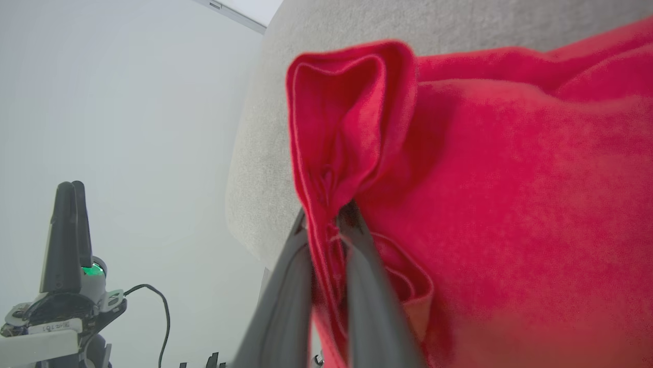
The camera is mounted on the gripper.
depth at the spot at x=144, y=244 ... 63.3 cm
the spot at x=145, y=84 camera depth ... 59.9 cm
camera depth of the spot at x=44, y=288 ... 19.2 cm
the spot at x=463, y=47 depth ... 12.5 cm
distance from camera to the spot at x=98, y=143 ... 56.9 cm
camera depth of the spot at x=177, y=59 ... 62.3 cm
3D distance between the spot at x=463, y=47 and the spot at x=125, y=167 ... 72.9 cm
